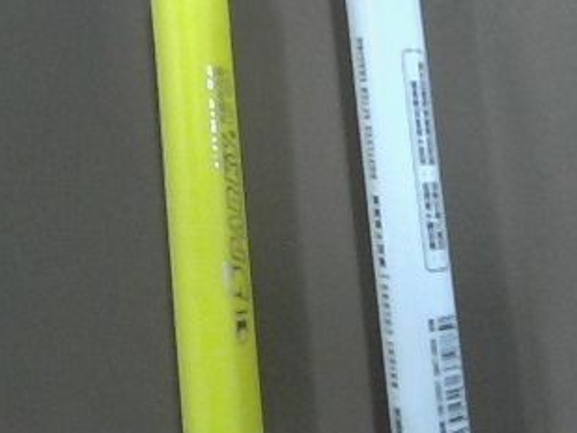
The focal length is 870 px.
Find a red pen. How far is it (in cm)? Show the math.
Pixel: (413, 236)
Edge pixels: (370, 233), (446, 225)
Size in pixels = √((446 − 370)² + (233 − 225)²) = 76 px
Physical size ≈ 1.5 cm
Distance = focal length × physical size / size in pixels = 870 × 1.5 / 76 = 17.2 cm
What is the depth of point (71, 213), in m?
0.178
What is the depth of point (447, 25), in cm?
18.4
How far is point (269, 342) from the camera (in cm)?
17.3
